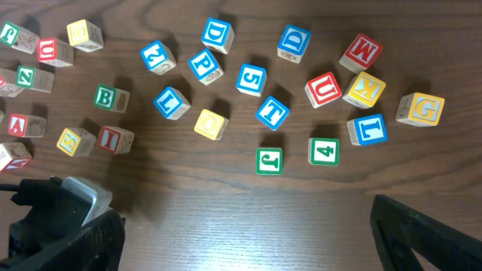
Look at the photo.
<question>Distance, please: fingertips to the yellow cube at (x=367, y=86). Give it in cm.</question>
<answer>Approximately 24.3 cm</answer>
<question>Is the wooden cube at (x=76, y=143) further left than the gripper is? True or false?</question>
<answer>True</answer>
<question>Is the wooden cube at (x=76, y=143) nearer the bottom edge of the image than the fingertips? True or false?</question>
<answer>False</answer>
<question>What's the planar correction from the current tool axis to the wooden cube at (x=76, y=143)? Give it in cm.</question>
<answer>22.0 cm to the left / 7.6 cm down</answer>
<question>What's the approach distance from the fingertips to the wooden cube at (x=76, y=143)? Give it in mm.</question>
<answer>Approximately 219 mm</answer>
